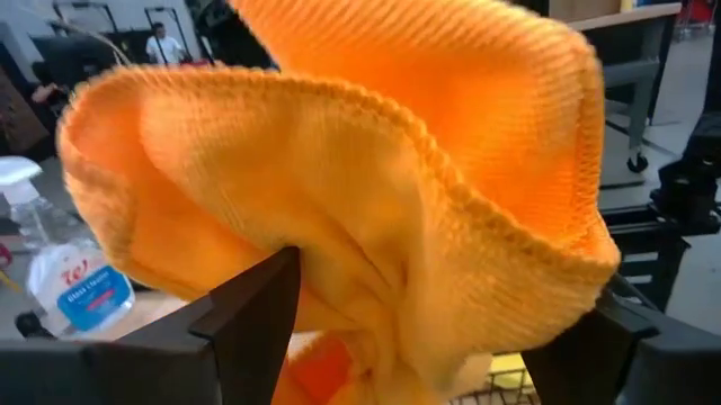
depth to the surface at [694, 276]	159.3 cm.
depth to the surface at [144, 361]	4.4 cm.
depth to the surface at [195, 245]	10.6 cm.
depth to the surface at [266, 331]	8.1 cm.
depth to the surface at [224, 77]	7.8 cm.
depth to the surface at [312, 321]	11.3 cm.
